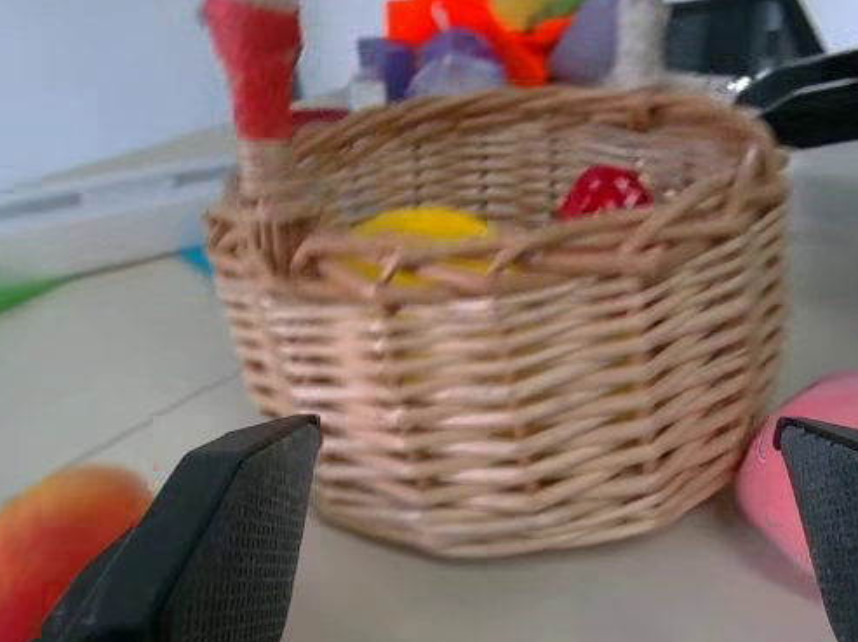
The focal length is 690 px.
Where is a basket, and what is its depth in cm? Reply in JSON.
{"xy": [540, 387], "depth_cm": 18.0}
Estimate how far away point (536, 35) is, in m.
0.69
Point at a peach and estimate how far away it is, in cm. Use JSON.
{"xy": [60, 526], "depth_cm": 17.6}
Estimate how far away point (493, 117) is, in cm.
31.3
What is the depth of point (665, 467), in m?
0.20
